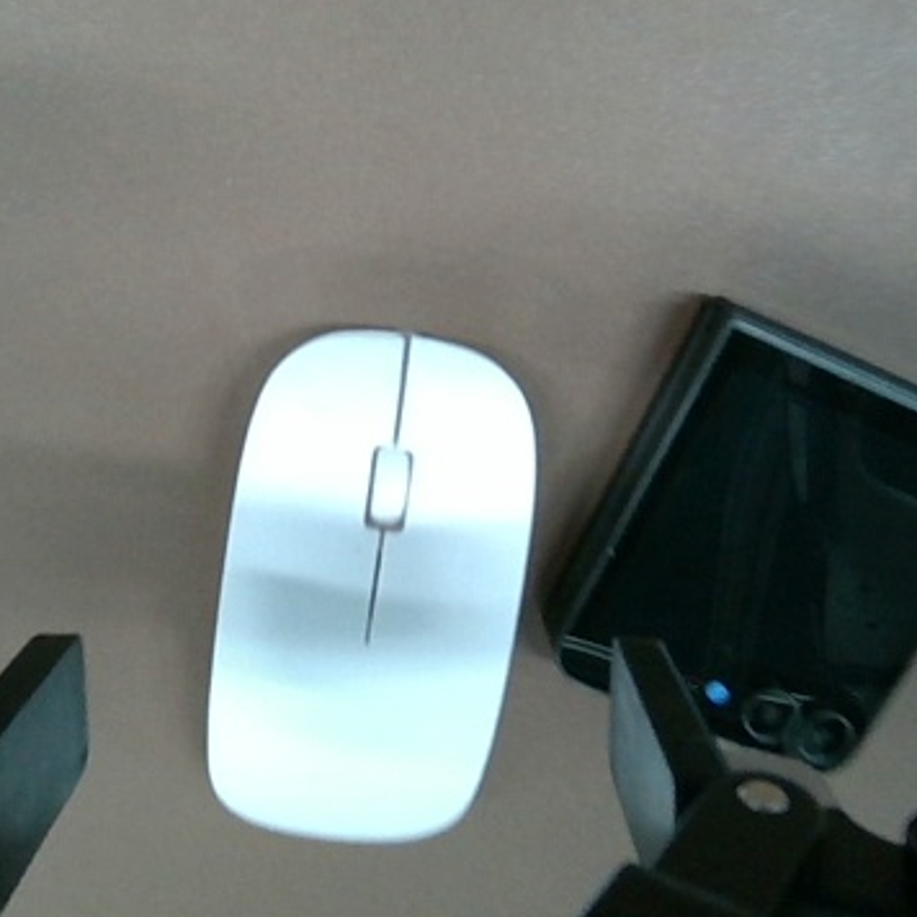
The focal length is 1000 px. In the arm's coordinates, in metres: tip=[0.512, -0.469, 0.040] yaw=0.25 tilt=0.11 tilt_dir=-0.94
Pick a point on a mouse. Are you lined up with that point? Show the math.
Mouse: pixel (379, 586)
Going straight down, the gripper lands at: (349, 641)
Error right in the image ≈ 0.006 m
Error up in the image ≈ 0.012 m
Image right, in the arm's axes = (cos(yaw), sin(yaw)) = (cos(0.25), sin(0.25)) = (0.969, 0.247)
Image up, in the arm's axes = (-sin(yaw), cos(yaw)) = (-0.247, 0.969)
Move = error right × image right + error up × image up = 0.006 × (0.969, 0.247) + 0.012 × (-0.247, 0.969) = (0.003, 0.013) m
Target = tip + move = (0.512, -0.469) + (0.003, 0.013) = (0.515, -0.456) m
Distance to move = √(0.003² + 0.013²) = 0.013 m
Lined up (within 0.02 m)? 0.013 < 0.02, so yes
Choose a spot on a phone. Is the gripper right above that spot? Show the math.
Phone: pixel (786, 524)
Going straight down, the gripper lands at: (349, 641)
Error right in the image ≈ 0.085 m
Error up in the image ≈ 0.018 m
Image right, in the arm's axes = (cos(yaw), sin(yaw)) = (cos(0.25), sin(0.25)) = (0.969, 0.247)
Image up, in the arm's axes = (-sin(yaw), cos(yaw)) = (-0.247, 0.969)
Move = error right × image right + error up × image up = 0.085 × (0.969, 0.247) + 0.018 × (-0.247, 0.969) = (0.078, 0.038) m
Target = tip + move = (0.512, -0.469) + (0.078, 0.038) = (0.590, -0.431) m
Distance to move = √(0.078² + 0.038²) = 0.087 m
Lined up (within 0.02 m)? 0.087 ≥ 0.02, so no
